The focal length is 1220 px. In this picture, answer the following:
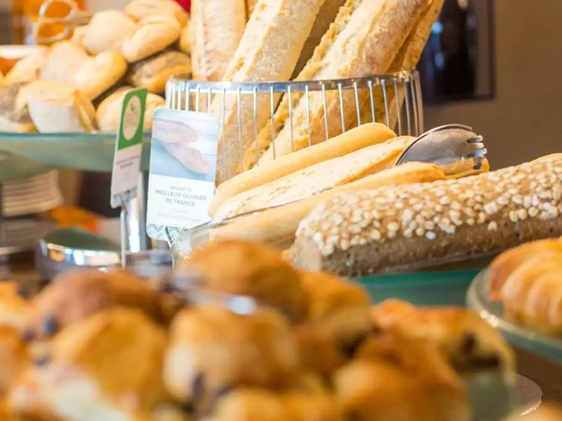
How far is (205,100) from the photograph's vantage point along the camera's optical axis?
136 cm

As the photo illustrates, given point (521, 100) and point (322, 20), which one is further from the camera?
point (521, 100)

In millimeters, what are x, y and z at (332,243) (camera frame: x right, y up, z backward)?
(41, -26, -962)

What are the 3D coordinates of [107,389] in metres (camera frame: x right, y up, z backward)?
(-0.08, -0.08, -0.55)

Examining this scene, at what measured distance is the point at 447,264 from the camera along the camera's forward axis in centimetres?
100

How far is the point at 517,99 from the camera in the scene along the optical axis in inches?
180

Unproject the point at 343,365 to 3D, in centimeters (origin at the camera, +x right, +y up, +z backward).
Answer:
(3, -8, -61)

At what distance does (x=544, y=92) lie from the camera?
4637mm

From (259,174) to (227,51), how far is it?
12.4 inches

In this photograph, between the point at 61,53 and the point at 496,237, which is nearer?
the point at 496,237

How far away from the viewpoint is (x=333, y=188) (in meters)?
1.12

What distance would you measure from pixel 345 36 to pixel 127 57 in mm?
423

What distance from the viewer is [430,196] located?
1005 mm

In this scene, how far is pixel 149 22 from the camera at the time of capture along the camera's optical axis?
1.74m

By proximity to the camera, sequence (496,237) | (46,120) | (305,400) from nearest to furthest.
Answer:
1. (305,400)
2. (496,237)
3. (46,120)

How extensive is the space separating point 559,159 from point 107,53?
31.9 inches

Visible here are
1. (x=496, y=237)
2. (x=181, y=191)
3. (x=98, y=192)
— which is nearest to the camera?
(x=496, y=237)

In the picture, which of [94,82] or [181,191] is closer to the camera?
[181,191]

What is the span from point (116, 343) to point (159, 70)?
1.14 m

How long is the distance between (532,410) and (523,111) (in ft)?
12.3

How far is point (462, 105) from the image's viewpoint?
4.41m

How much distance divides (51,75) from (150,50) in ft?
0.65

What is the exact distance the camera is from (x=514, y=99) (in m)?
4.57
